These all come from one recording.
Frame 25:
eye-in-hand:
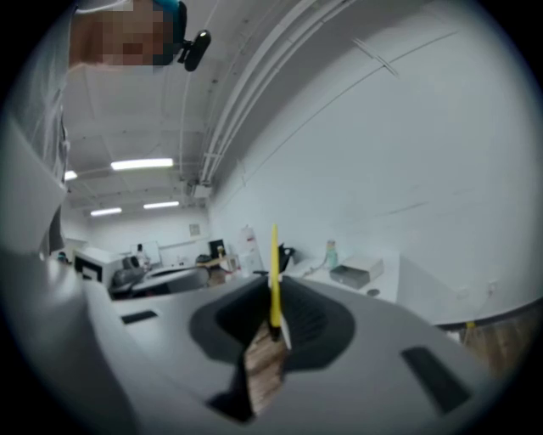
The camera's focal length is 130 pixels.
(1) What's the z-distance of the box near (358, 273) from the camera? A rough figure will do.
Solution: Approx. 0.7 m.
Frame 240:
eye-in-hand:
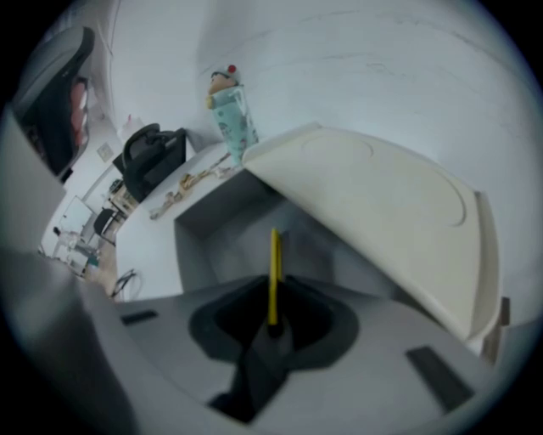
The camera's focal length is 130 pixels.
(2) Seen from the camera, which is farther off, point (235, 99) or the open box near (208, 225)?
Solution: Point (235, 99).
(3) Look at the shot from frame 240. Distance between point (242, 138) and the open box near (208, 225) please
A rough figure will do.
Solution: Approx. 0.2 m.
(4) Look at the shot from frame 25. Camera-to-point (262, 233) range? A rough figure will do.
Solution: Approx. 2.1 m.
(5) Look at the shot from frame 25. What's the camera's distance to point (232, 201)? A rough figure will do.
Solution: Approx. 3.0 m.
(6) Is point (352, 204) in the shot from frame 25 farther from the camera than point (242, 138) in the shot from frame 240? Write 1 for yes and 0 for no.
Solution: 1
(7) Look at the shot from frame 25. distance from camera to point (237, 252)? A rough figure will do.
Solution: Approx. 3.2 m.
